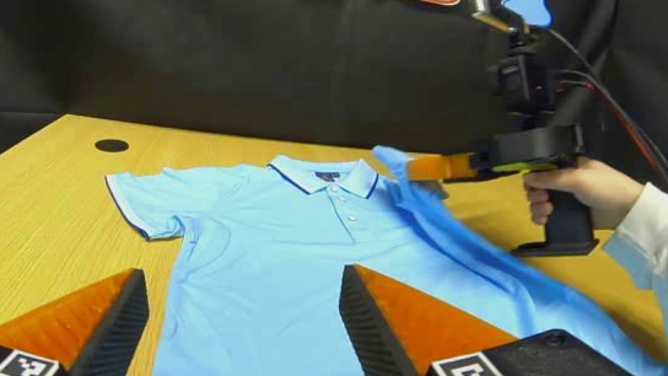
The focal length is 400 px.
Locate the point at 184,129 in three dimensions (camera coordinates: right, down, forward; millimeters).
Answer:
(-269, -116, 665)

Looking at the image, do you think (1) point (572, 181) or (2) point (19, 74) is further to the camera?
(2) point (19, 74)

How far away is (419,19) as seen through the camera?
66.3cm

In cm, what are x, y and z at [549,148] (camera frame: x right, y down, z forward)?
(17.1, -2.5, 27.5)

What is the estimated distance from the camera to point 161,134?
621 mm

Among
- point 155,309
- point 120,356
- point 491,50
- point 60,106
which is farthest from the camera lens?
point 491,50

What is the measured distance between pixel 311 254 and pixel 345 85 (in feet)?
1.369

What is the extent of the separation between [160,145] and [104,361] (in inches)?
21.50

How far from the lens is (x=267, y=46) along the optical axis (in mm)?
619

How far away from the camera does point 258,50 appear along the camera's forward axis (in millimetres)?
620

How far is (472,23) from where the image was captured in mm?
692

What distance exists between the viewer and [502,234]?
0.499 m

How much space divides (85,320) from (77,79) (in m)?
0.645

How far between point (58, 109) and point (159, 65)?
222 millimetres

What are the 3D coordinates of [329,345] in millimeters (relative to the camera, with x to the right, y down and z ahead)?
(3, 137, 278)

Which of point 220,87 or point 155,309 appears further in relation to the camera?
point 220,87

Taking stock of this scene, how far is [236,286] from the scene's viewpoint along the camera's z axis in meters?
0.320

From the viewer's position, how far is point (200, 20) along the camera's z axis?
0.567 m

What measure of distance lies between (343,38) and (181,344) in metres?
0.599

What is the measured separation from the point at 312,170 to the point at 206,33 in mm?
314

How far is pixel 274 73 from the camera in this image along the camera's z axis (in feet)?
2.124

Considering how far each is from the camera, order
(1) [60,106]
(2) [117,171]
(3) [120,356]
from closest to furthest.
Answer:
(3) [120,356] → (2) [117,171] → (1) [60,106]

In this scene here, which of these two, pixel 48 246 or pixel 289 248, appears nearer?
pixel 48 246
